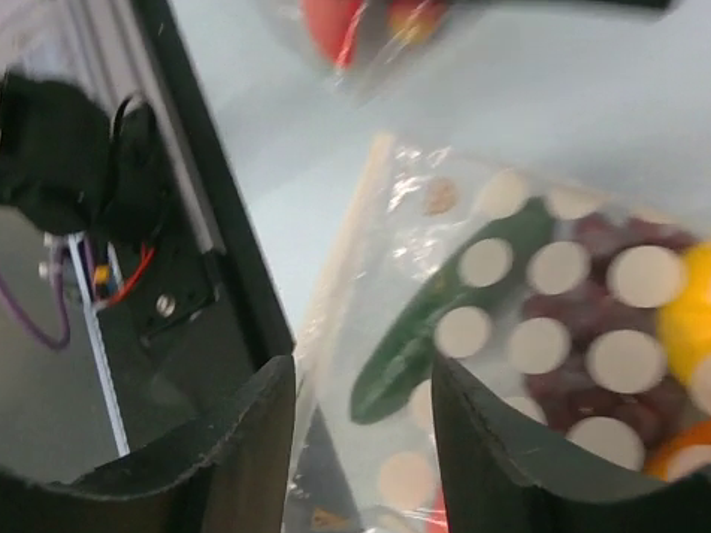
(1) Next, the distance between the spot at (456, 85) and the spot at (60, 290). I need it in inches. Format: JSON
Solution: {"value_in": 13}
(2) Depth estimate for the spot at (456, 85), please. I need it in inches. Format: JSON
Solution: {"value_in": 16}
(3) how far away is the spot at (510, 462) from the camera in this shot
I need it in inches. Format: JSON
Solution: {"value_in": 3}
(4) Compare the depth of the spot at (649, 41) and the spot at (229, 93). Which is farther? Format: JSON
Solution: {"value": "spot at (229, 93)"}
(5) Between the spot at (87, 178) and the spot at (60, 290), which is further from where the shot was taken? Format: JSON
Solution: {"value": "spot at (60, 290)"}
(6) What's the depth of the spot at (393, 41) in this frame, in inches? Format: JSON
Solution: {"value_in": 16}
(7) How long would a straight line from the spot at (87, 178) to the spot at (649, 41) be, in inches? Format: JSON
Solution: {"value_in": 14}
(8) Measure how far the spot at (393, 41) and the spot at (510, 462) are from each other. I need it in inches. Format: JSON
Solution: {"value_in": 15}
